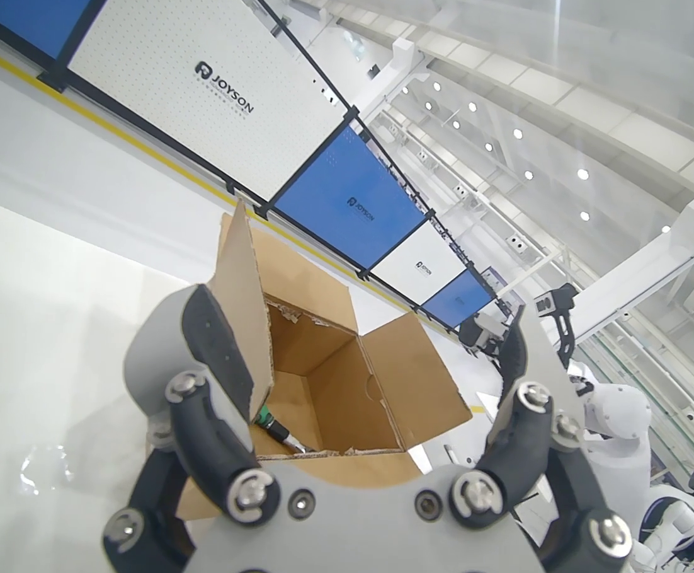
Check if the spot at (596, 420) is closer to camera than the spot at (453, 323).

Yep.

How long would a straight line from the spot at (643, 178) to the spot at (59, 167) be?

24.8 ft.

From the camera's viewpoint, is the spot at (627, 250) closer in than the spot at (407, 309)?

Nope.

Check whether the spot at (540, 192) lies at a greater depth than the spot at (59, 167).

Yep.

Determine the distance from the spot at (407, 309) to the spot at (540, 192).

16.3 ft.

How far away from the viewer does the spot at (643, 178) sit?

15.7 ft.

